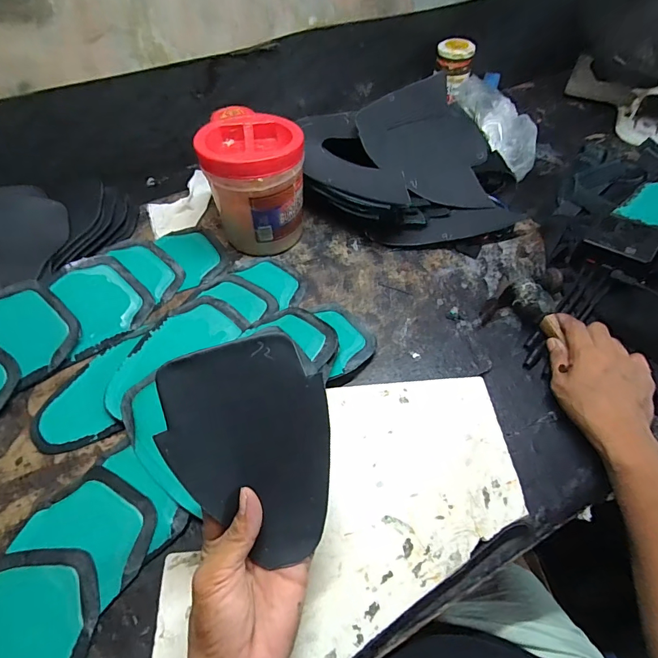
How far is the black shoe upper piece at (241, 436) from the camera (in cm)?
25.8
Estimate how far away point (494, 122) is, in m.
0.600
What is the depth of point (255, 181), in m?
0.446
